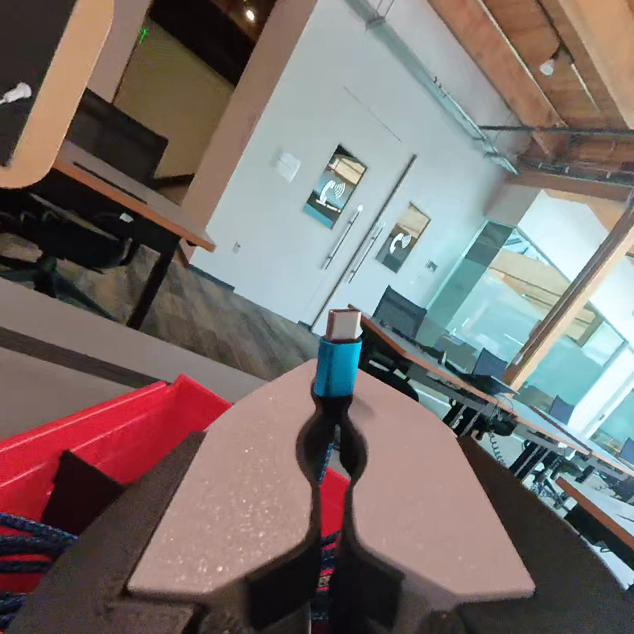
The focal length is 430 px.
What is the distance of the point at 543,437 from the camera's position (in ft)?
10.792

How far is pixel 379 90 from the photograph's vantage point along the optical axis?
4.896 meters

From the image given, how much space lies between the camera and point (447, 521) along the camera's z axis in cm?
6.9

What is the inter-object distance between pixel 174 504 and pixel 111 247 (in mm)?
2177

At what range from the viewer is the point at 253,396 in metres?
0.107

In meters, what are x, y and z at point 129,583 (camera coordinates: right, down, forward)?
(-0.028, 0.041, 0.059)

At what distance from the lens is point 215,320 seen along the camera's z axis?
3.684 m

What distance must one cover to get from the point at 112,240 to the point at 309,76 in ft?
10.832

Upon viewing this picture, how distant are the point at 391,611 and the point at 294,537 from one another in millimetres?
20

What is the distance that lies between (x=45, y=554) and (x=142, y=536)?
173mm

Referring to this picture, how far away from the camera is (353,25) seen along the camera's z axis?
4.611 metres

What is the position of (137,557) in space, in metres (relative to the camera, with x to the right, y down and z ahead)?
(-0.029, 0.039, 0.064)

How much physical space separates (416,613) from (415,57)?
5132 mm

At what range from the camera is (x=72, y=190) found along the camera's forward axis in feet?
5.360

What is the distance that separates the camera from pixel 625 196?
14.453 ft

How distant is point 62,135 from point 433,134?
5.364 m

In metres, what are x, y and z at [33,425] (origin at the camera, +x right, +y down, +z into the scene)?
(-0.249, 0.100, 0.374)

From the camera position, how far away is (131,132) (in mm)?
2302
